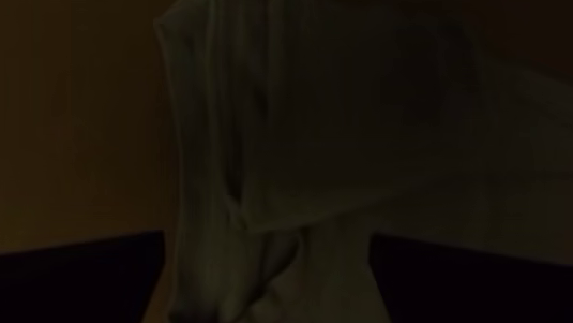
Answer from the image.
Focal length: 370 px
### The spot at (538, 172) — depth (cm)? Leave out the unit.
28.4

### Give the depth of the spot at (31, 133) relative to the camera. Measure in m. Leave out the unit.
0.178

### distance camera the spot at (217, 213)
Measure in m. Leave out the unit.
0.193

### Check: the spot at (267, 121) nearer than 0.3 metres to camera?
yes

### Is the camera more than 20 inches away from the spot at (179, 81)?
no

